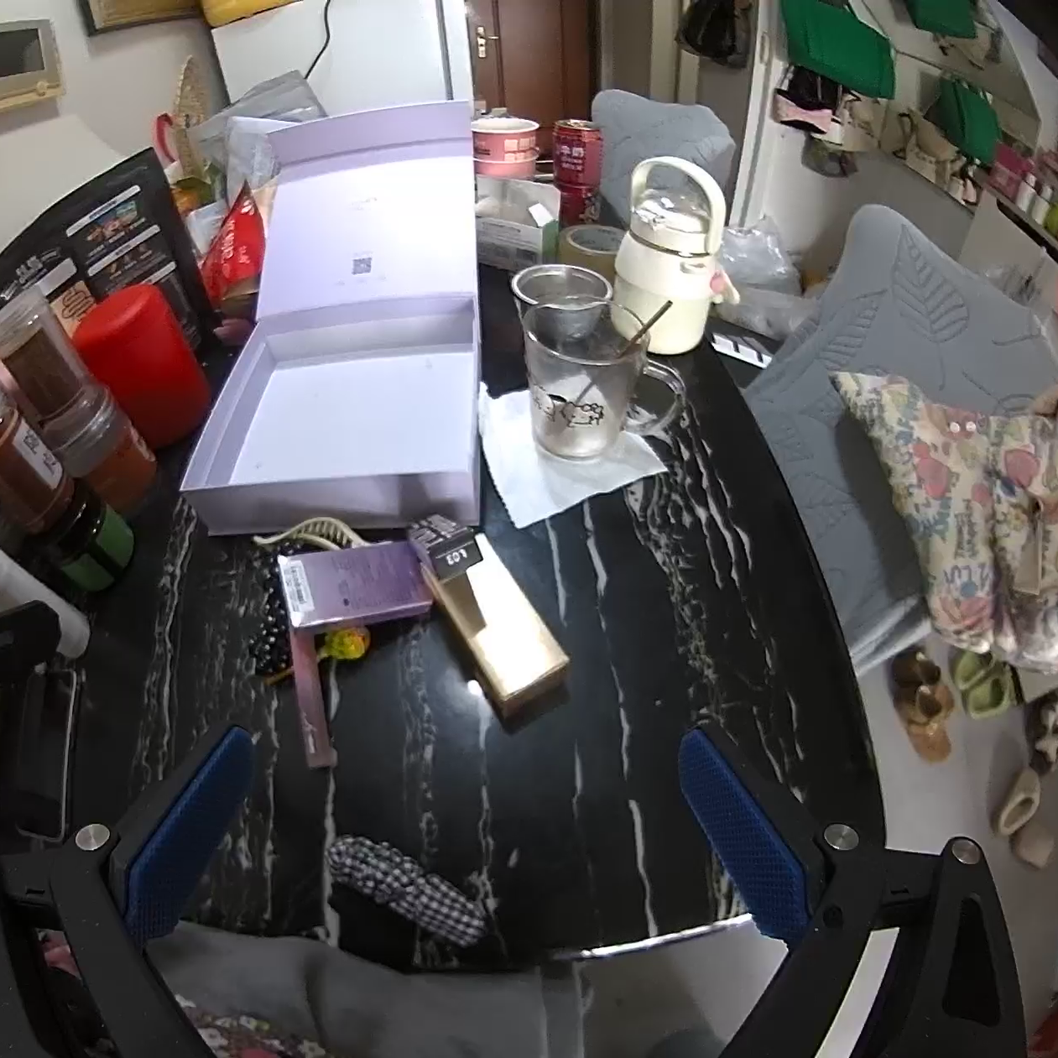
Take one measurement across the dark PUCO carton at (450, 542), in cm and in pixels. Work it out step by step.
Actual span ≈ 3.1 cm
Endpoints: (419, 560), (474, 530)
Apparent span = √((474 − 419)² + (560 − 530)²) = 63 px
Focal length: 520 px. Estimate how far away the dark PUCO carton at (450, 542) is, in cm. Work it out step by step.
Depth = focal length × actual span / apparent span = 520 × 3.1 / 63 = 25.6 cm
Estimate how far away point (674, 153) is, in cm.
52.6
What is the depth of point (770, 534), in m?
0.348
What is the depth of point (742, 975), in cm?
20.4
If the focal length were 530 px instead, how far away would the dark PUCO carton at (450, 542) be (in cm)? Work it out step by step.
Depth = focal length × actual span / apparent span = 530 × 3.1 / 63 = 26.1 cm
